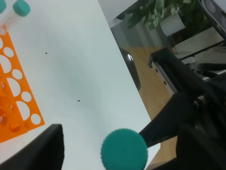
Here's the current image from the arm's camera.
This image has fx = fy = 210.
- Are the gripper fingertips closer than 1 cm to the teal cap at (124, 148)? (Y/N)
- N
